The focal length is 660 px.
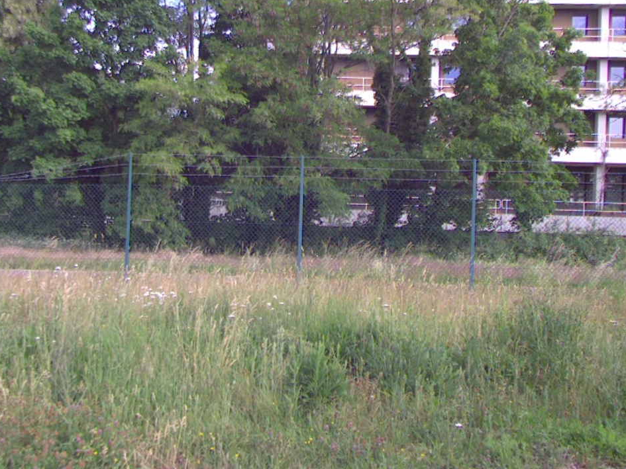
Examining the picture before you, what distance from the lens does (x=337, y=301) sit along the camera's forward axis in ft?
22.0

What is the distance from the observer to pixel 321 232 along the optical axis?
25072 millimetres

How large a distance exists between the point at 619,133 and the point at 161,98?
3329cm

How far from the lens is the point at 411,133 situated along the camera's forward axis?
85.5 feet

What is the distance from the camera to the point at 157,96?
19.4 metres

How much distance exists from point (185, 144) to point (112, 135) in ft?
12.6

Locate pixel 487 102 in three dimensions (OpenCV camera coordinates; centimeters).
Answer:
(573, -421, 2253)

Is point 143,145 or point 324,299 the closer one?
point 324,299

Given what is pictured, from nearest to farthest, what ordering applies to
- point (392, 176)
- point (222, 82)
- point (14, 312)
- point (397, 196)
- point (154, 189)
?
1. point (14, 312)
2. point (222, 82)
3. point (154, 189)
4. point (392, 176)
5. point (397, 196)

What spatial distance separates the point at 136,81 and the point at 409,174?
9.77 metres

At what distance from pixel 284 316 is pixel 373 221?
19938mm

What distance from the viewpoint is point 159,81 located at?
18717 mm

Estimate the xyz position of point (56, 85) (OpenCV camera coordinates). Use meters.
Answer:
(-8.27, -4.64, 20.33)

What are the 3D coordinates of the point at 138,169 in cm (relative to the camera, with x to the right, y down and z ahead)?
(-591, -213, 2167)

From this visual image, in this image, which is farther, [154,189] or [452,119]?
[452,119]

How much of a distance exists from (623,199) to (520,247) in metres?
16.3

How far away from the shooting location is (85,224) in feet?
89.7

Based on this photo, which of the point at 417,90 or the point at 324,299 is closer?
the point at 324,299

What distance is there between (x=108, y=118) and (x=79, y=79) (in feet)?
10.1

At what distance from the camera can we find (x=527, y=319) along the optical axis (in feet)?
21.6

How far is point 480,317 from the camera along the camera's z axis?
7249mm

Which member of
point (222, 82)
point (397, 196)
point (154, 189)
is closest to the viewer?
point (222, 82)

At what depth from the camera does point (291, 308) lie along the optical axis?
22.2ft
